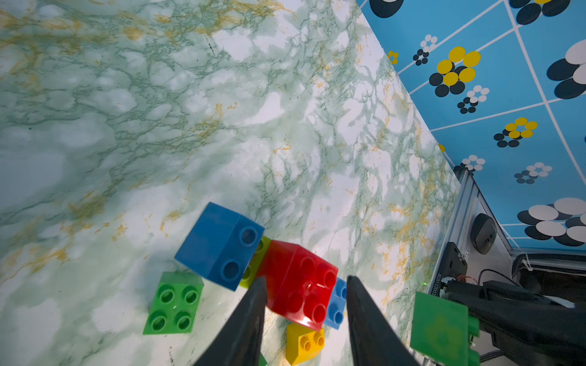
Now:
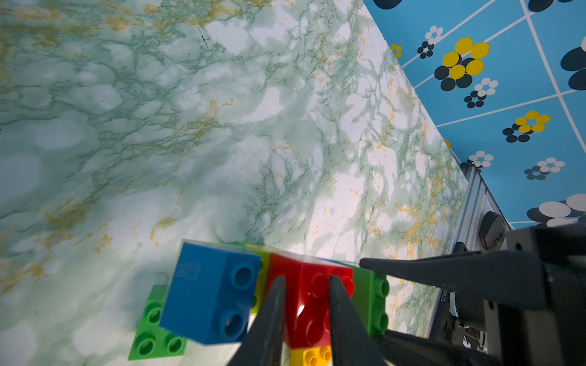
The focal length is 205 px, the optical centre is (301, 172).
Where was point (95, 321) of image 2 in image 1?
[112, 302]
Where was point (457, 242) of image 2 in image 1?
[448, 242]
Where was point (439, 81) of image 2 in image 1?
[434, 88]
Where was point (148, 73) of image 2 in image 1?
[160, 79]
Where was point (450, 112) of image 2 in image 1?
[444, 117]
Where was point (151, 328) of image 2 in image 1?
[163, 307]
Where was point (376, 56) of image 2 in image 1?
[372, 63]
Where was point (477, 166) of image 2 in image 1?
[470, 170]
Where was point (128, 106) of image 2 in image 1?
[142, 108]
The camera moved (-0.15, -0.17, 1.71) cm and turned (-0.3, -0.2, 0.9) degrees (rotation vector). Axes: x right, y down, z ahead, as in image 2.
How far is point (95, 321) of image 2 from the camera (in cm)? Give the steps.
Match in image 1: (112, 302)
Lens distortion: small, but non-square pixels can throw off triangulation
Depth by eye ≈ 14.6 cm
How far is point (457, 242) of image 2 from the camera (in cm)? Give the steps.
Match in image 1: (448, 242)
Lens distortion: small
With the camera's turn undone = (448, 242) rotated by (0.3, 0.2, -0.9) degrees = (450, 239)
Shift in x = 450 − 457 = -7 px, too small to triangulate
Depth by eye ≈ 40.3 cm
